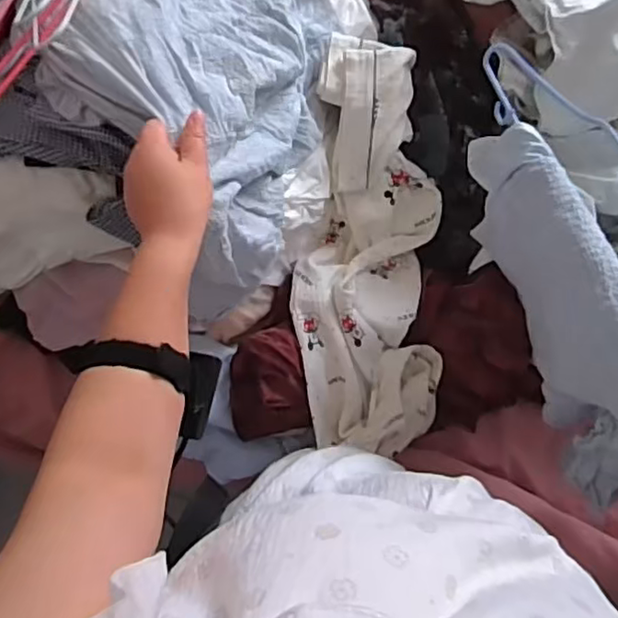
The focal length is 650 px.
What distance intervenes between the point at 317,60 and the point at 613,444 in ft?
1.874

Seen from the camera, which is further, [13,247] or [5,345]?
[5,345]

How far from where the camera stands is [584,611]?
323 mm

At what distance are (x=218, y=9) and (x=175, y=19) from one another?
0.189 ft

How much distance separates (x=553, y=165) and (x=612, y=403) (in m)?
0.241

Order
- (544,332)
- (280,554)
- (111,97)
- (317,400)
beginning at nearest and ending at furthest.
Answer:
(280,554) < (111,97) < (544,332) < (317,400)

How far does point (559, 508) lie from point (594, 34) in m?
0.606

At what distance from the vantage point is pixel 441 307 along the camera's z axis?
878 millimetres

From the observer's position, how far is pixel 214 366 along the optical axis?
548 mm

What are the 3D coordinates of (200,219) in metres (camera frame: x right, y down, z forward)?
(-0.088, -0.073, 0.523)

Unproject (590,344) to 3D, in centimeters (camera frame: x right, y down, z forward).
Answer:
(27.3, 3.4, 62.5)

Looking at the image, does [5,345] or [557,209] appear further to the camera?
[5,345]

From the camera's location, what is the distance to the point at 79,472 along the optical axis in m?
0.409

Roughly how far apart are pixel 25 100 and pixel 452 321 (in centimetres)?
58.2

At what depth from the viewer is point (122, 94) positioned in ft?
1.859

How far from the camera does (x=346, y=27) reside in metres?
0.870

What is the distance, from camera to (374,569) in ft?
1.007

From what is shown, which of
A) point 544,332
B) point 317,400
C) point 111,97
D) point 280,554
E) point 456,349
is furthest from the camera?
point 456,349

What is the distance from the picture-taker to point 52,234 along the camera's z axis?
0.723m

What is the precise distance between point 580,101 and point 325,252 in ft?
1.174

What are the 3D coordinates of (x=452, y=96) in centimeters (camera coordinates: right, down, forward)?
(20.2, -30.1, 91.3)

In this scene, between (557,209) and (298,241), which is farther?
(298,241)

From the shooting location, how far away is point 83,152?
26.19 inches
